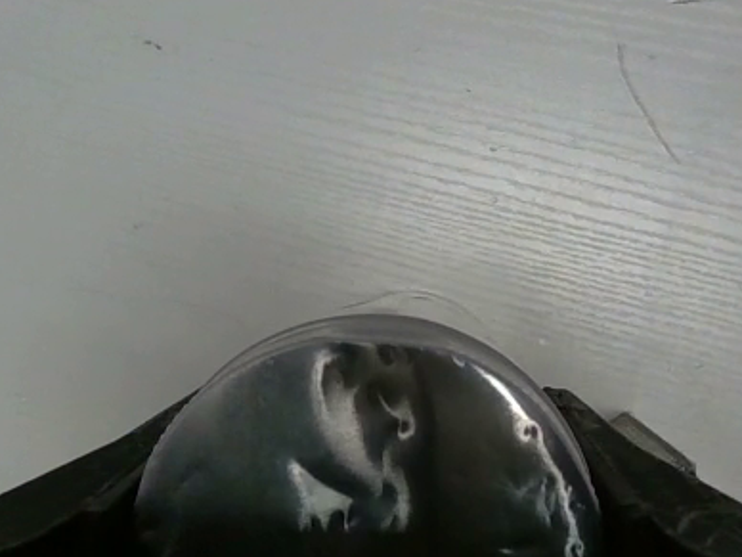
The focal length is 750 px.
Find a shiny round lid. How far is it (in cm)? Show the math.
Pixel: (366, 512)
Edge pixels: (140, 542), (597, 542)
Size in pixels = 597 − 140 = 457 px
Real size ≈ 5.3 cm
Distance from the camera = focal length × real size ÷ size in pixels = 750 × 5.3 ÷ 457 = 8.7 cm
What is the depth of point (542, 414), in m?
0.087
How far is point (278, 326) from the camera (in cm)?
23.9
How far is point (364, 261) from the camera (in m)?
0.236
